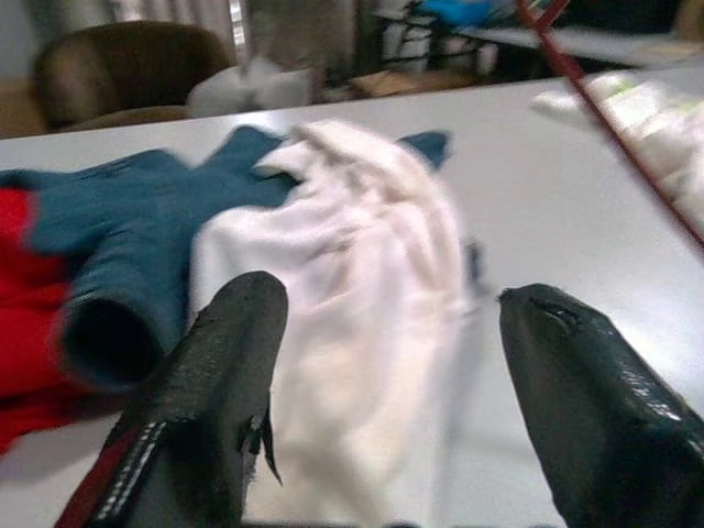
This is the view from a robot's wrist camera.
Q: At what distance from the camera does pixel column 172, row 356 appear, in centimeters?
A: About 6.8 cm.
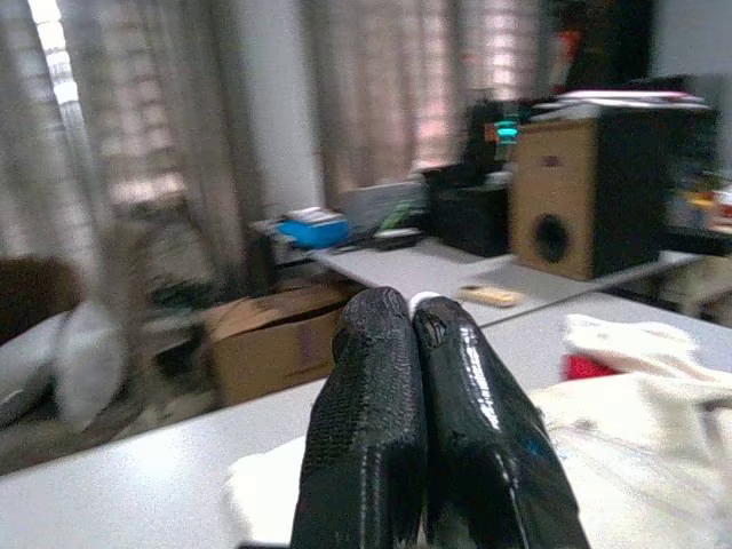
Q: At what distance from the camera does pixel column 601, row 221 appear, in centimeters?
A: About 92.5 cm.
